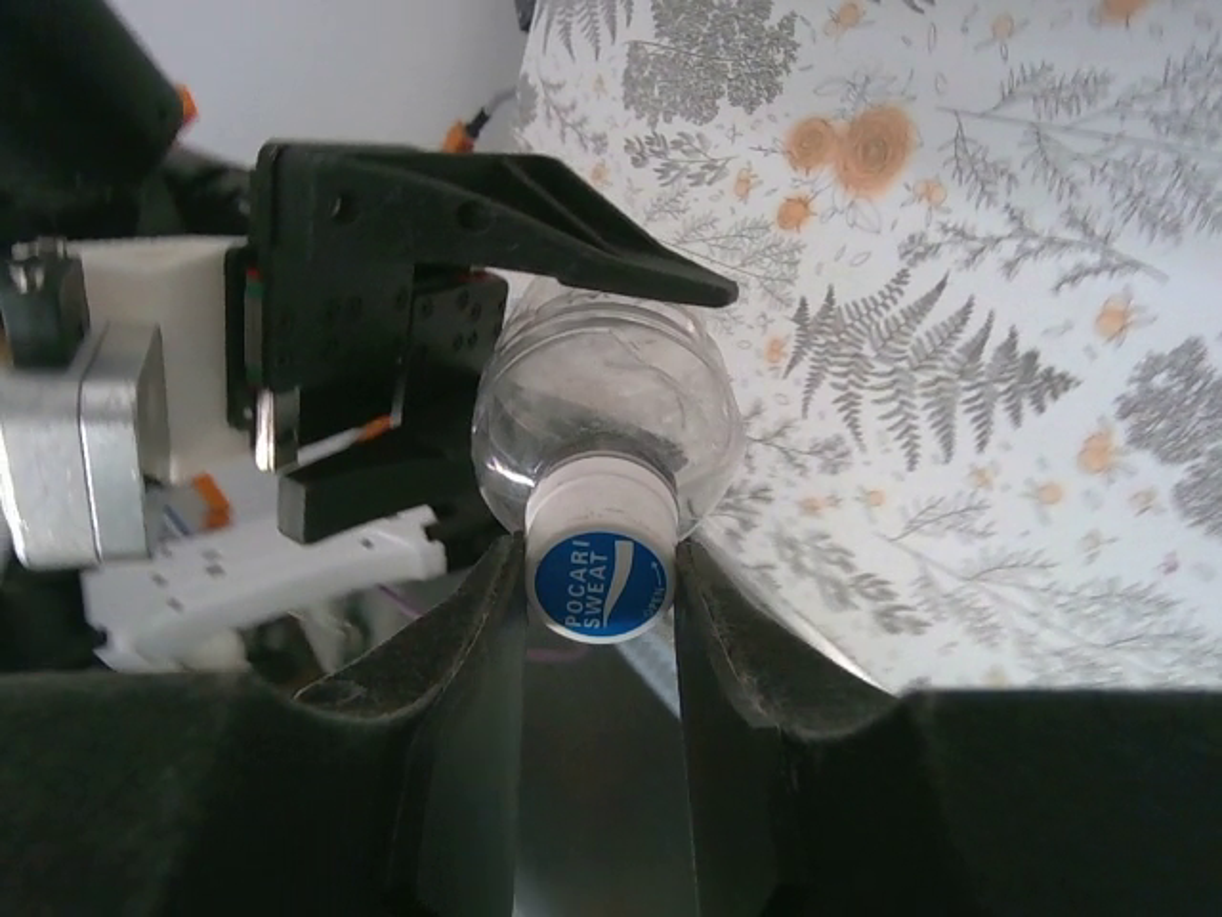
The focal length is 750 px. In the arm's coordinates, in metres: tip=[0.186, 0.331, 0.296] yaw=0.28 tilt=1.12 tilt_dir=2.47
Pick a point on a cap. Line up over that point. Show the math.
Cap: pixel (602, 570)
Spot straight below the gripper: (1097, 483)
Offset right in the image ≈ 0.020 m (as if seen from straight overhead; perspective puts the point's pixel left of the landing spot)
Offset up in the image ≈ 0.002 m
Image right, in the arm's axes = (cos(yaw), sin(yaw)) = (cos(0.28), sin(0.28)) = (0.961, 0.276)
Image up, in the arm's axes = (-sin(yaw), cos(yaw)) = (-0.276, 0.961)
Move = offset right · image right + offset up · image up = 0.020 · (0.961, 0.276) + 0.002 · (-0.276, 0.961) = (0.019, 0.007) m
Target = tip + move = (0.186, 0.331) + (0.019, 0.007) = (0.205, 0.338) m
Distance to move = √(0.019² + 0.007²) = 0.02025 m
Lined up to begin with (within 0.02 m)? 0.02025 ≥ 0.02, so no
